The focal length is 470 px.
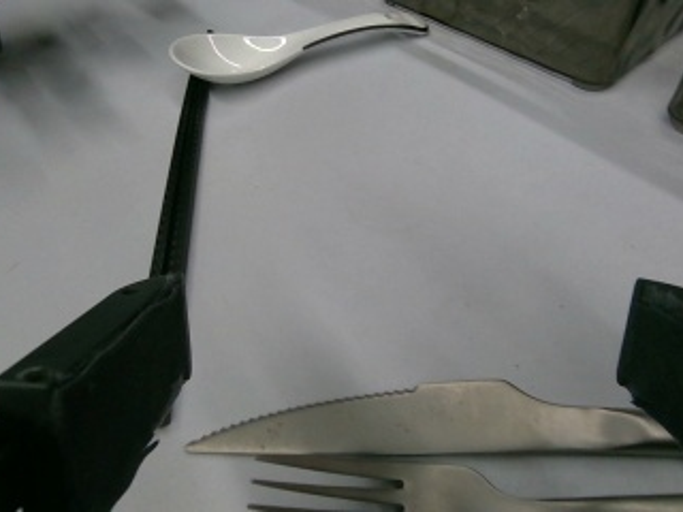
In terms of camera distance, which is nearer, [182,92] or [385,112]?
[385,112]

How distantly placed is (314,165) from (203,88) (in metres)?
0.09

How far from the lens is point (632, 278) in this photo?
14.6 centimetres

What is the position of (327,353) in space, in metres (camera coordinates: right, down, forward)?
(-0.004, 0.031, 0.150)

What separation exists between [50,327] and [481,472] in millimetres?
160

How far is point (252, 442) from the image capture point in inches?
5.37

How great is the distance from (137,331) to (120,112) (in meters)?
0.23

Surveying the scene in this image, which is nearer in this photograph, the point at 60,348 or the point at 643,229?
the point at 60,348

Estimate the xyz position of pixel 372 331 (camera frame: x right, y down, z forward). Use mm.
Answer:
(10, 25, 151)

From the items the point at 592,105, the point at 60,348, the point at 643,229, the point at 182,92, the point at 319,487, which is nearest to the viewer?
the point at 60,348

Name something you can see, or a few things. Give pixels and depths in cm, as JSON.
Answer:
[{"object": "white ceramic spoon", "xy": [248, 52], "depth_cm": 24.8}, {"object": "steel knife", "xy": [438, 419], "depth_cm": 13.0}, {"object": "fork", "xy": [406, 491], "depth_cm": 12.1}]

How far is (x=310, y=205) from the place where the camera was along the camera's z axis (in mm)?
189

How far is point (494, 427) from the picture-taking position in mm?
126

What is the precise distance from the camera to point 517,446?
12.2 centimetres

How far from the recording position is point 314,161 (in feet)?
0.67

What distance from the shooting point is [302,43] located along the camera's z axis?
24.1 centimetres

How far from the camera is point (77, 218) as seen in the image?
0.694ft

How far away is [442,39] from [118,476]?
0.24m
